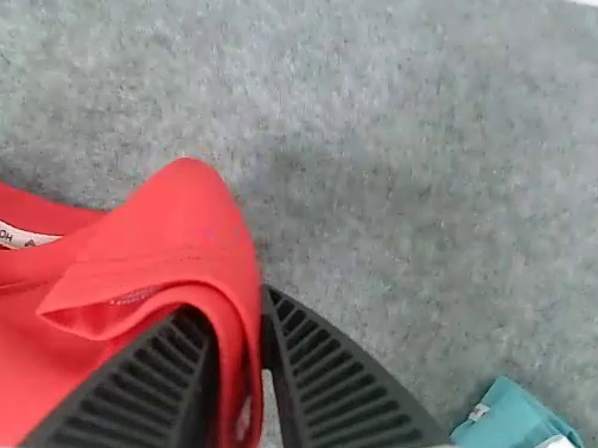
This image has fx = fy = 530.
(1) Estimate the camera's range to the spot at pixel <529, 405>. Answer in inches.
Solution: The camera is 9.9 inches from the spot at pixel <529, 405>.
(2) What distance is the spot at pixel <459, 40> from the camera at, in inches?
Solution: 12.3 inches.
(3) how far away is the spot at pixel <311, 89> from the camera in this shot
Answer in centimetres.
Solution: 29.2 centimetres or so.
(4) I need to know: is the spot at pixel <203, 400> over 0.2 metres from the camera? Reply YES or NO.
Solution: NO
